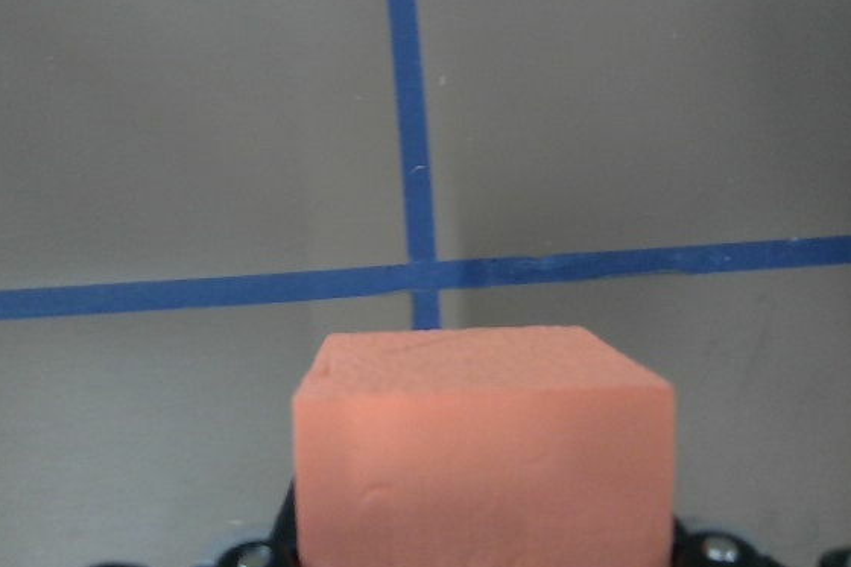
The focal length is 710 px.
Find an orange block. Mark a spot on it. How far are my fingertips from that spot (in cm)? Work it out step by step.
Where the fingertips would meet: at (461, 481), depth: about 16.0 cm
Orange block: at (471, 459), depth: about 11.1 cm
Forward = object depth - fingertip depth = 11.1 - 16.0 = -4.9 cm
Right of the fingertips: about -0.2 cm
Down from the fingertips: about -2.1 cm
Straight-line distance = sqrt(forward^2 + right^2 + down^2) = sqrt((-4.9)^2 + (-0.2)^2 + (-2.1)^2) = 5.3 cm
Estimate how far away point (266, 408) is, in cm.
24.2
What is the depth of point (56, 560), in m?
0.239
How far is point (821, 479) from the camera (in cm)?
24.5
